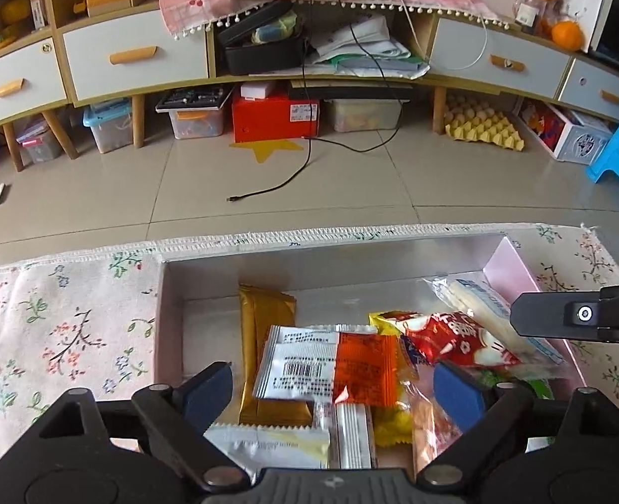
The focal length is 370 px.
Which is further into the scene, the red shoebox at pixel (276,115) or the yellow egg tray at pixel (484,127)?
The yellow egg tray
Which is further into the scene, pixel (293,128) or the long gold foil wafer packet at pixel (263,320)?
Pixel (293,128)
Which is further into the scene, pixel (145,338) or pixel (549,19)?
Pixel (549,19)
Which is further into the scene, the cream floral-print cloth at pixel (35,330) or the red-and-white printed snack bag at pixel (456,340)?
The cream floral-print cloth
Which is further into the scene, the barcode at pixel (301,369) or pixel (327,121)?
Pixel (327,121)
